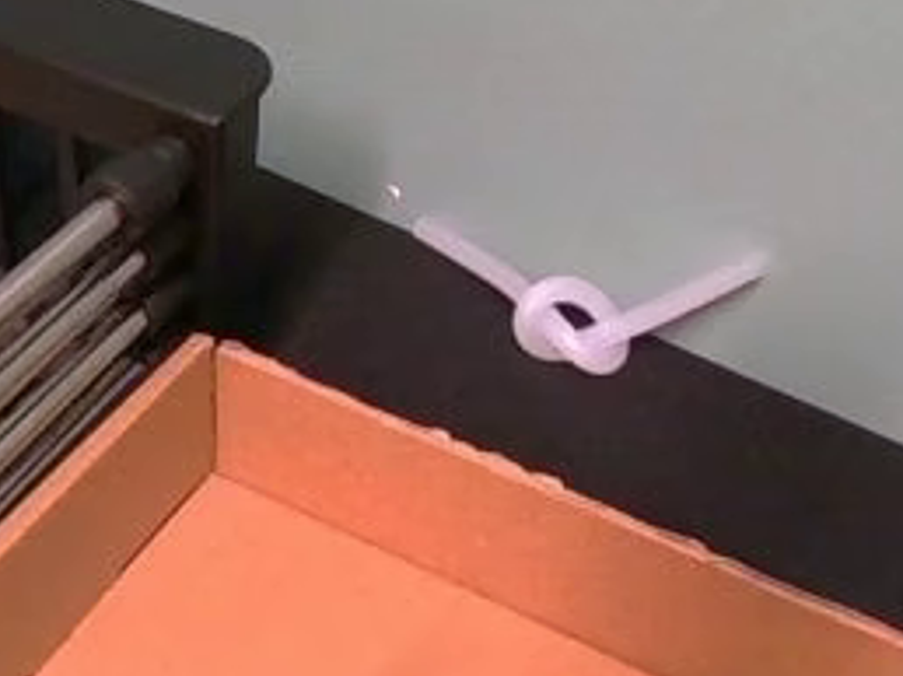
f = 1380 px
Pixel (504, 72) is 2 in above the work surface.
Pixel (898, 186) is 3 in above the work surface.
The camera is 9 in above the work surface.
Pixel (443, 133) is 1 in above the work surface.
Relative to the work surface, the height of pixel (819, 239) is 2 in.
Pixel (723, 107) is 3 in above the work surface.
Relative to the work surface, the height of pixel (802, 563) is 0 in.
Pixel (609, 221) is 1 in above the work surface.
